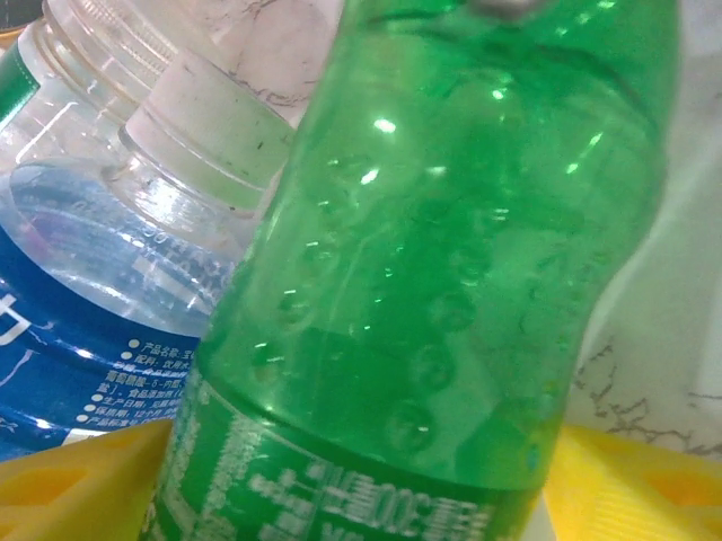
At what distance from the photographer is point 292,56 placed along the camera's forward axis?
0.431 ft

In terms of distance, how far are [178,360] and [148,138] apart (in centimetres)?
4.3

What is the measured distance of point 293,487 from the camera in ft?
0.20

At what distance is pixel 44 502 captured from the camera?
6.5cm

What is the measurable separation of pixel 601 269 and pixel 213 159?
0.257 feet

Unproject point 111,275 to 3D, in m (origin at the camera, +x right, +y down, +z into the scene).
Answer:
(-0.044, 0.000, 0.077)

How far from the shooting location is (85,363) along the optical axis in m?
0.08

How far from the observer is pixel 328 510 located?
6.1 cm

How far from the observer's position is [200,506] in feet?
0.21

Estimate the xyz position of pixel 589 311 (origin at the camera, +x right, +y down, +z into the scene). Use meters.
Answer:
(0.046, 0.008, 0.088)

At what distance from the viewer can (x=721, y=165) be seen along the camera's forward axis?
0.285 ft

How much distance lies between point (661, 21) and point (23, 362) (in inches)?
5.48

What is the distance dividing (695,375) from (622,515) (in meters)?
0.04

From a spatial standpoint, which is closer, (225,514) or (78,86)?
(225,514)

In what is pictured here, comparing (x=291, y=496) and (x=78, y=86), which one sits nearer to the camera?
(x=291, y=496)

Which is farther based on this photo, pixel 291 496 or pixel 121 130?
pixel 121 130

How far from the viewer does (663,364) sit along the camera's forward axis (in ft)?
0.29
